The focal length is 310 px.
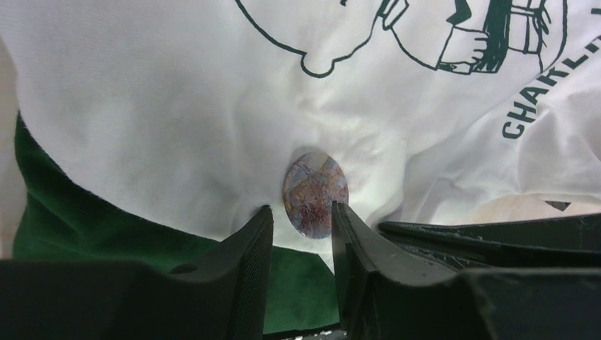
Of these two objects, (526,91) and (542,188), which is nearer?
(526,91)

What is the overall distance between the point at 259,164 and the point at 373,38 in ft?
0.295

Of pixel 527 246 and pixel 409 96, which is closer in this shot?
pixel 527 246

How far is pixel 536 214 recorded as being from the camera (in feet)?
1.134

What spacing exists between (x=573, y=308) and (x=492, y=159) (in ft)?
0.827

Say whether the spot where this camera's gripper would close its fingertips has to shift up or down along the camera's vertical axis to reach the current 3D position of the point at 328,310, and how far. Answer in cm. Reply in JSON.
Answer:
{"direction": "down", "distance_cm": 7.2}

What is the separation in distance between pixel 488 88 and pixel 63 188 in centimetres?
23.7

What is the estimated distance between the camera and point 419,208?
253 millimetres

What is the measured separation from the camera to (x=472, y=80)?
19.9 centimetres

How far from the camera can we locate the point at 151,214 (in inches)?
4.28

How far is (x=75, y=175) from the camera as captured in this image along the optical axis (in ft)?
0.307

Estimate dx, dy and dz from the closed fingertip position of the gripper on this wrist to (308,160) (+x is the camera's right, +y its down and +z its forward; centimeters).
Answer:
(0.2, -2.4, 0.7)

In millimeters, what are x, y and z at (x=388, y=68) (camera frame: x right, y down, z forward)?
(48, -58, 175)

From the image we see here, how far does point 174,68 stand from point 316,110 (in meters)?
0.075

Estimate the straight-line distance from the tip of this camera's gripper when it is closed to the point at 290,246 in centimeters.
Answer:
2.4

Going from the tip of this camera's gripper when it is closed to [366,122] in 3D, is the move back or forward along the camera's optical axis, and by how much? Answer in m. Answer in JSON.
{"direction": "forward", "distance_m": 0.026}

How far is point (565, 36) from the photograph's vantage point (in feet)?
0.620

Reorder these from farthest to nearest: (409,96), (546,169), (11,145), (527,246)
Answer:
(546,169)
(409,96)
(527,246)
(11,145)

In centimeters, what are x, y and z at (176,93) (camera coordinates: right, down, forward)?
(-4.5, -2.7, 10.7)

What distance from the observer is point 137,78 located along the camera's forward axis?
0.098m

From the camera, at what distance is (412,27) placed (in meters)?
0.170

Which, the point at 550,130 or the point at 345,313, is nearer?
the point at 345,313

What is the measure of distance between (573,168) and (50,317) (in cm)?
32.4

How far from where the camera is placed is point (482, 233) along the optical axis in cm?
16.9

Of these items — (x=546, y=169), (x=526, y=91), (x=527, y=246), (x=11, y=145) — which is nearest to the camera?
(x=11, y=145)

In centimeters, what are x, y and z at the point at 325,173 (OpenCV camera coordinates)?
(1.0, 0.2, 16.0)

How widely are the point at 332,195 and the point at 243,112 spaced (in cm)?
6.3
